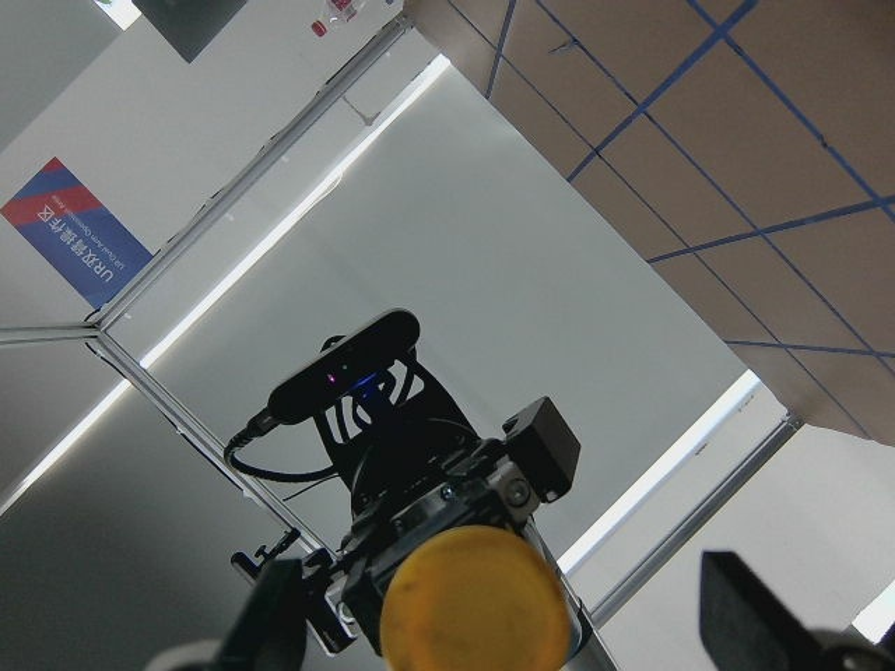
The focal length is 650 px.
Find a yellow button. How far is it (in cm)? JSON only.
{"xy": [473, 601], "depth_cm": 12.9}
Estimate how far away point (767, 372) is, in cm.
132.2
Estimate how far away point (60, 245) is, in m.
2.653
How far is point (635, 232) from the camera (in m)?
1.289
